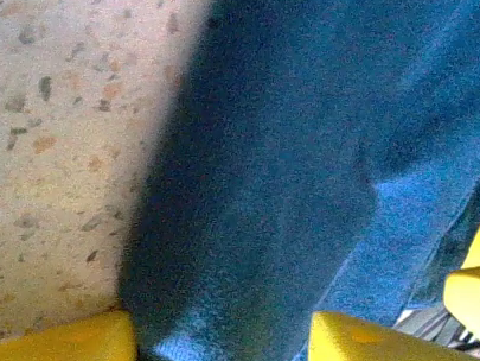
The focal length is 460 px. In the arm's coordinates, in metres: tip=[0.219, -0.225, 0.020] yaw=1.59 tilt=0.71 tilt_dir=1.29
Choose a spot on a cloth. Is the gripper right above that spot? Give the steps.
Cloth: pixel (398, 33)
Going straight down, the gripper lands at: (219, 334)
Gap right in the image ≈ 0.048 m
Gap up in the image ≈ 0.049 m
Image right, in the arm's axes = (cos(yaw), sin(yaw)) = (cos(1.59), sin(1.59)) = (-0.019, 1.000)
Image up, in the arm's axes = (-sin(yaw), cos(yaw)) = (-1.000, -0.019)
Move = gap right × image right + gap up × image up = 0.048 × (-0.019, 1.000) + 0.049 × (-1.000, -0.019) = (-0.050, 0.047) m
New position = tip + move = (0.219, -0.225) + (-0.050, 0.047) = (0.169, -0.178) m
Distance to move = √((-0.050)² + 0.047²) = 0.069 m
Lined up (within 0.02 m)? 0.069 ≥ 0.02, so no
